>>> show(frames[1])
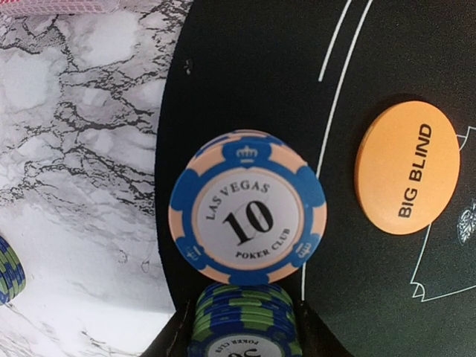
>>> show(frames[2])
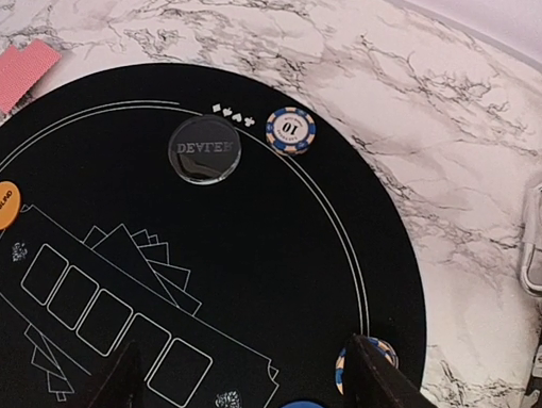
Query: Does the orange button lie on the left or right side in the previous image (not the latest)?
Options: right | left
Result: right
